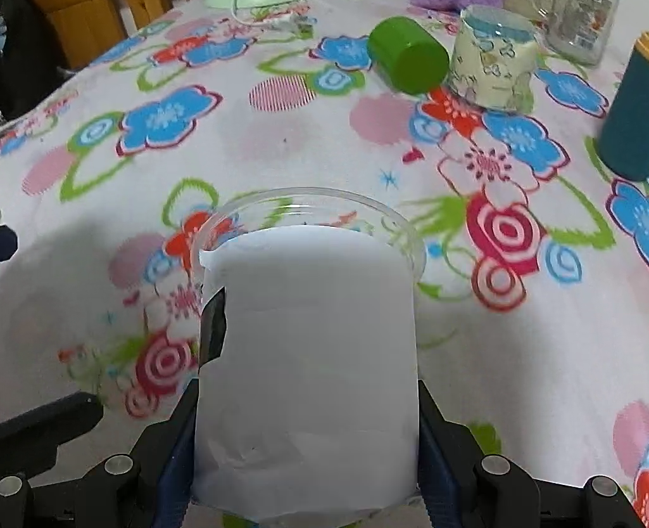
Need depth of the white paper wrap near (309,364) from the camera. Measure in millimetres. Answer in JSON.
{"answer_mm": 84}
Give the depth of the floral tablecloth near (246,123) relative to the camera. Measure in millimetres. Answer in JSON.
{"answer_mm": 258}
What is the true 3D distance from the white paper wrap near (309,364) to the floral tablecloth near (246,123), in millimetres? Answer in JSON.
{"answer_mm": 218}
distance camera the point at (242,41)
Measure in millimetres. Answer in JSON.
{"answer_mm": 352}
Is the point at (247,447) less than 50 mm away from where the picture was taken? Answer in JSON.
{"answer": false}
